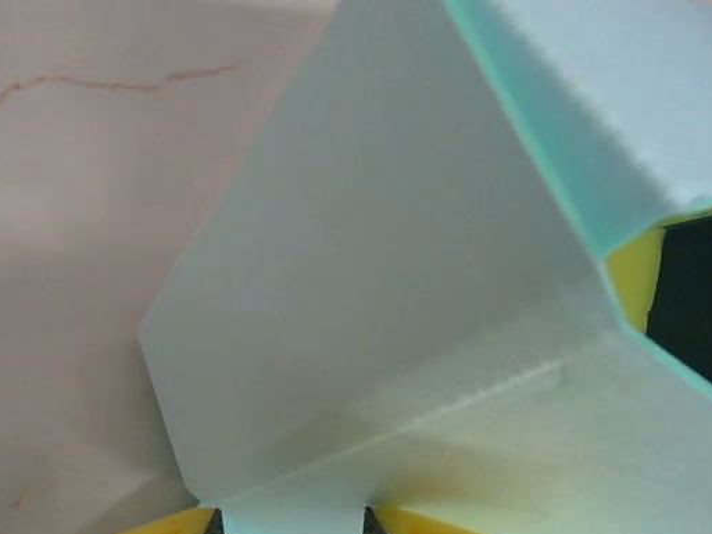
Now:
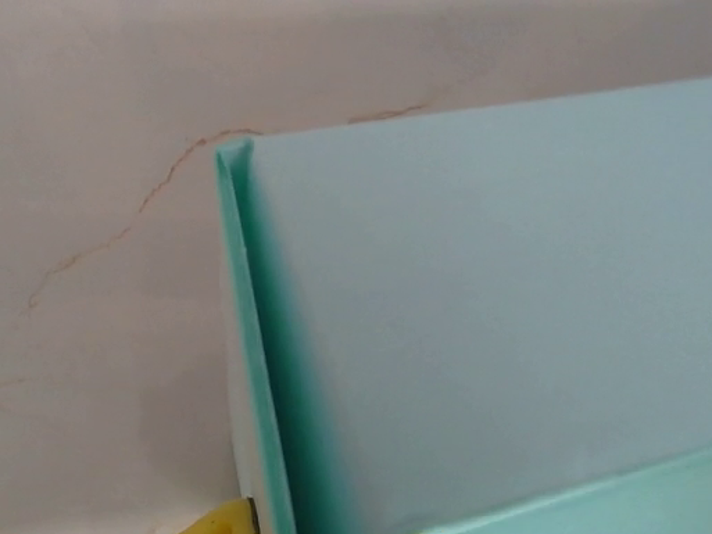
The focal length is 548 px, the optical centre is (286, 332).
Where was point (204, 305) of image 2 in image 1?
[44, 253]
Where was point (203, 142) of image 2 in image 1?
[18, 87]
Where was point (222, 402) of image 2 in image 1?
[79, 352]
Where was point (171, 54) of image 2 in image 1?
out of view
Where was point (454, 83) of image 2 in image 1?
[257, 50]
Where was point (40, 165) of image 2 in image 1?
out of view
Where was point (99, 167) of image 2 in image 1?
out of view
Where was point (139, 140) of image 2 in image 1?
out of view
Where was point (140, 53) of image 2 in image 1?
out of view
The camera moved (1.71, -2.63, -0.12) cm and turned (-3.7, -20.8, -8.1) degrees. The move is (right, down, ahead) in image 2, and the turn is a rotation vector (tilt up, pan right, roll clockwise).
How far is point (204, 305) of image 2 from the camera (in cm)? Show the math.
Same point in image 1: (44, 253)
Lens distortion: small
Without the rotation = (44, 253) rotated by (3.7, 20.8, 8.1) degrees = (270, 207)
Shift in y = 207 − 305 = -98 px
Pixels from centre = 207 − 332 = -125 px
Depth = (focal length × move down − pixels from centre × move ahead) ÷ shift = (548 × (-2.63) − (-125) × (-0.12)) ÷ (-98) = (-1441.24 − 15) ÷ (-98) = -1456.24 ÷ (-98) = 14.9 cm
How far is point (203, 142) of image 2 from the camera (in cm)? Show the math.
Same point in image 1: (18, 87)
Lens distortion: small
Without the rotation = (18, 87) rotated by (3.7, 20.8, 8.1) degrees = (267, 48)
Shift in y = 48 − 142 = -94 px
Pixels from centre = 48 − 332 = -284 px
Depth = (focal length × move down − pixels from centre × move ahead) ÷ shift = (548 × (-2.63) − (-284) × (-0.12)) ÷ (-94) = (-1441.24 − 34.08) ÷ (-94) = -1475.32 ÷ (-94) = 15.7 cm
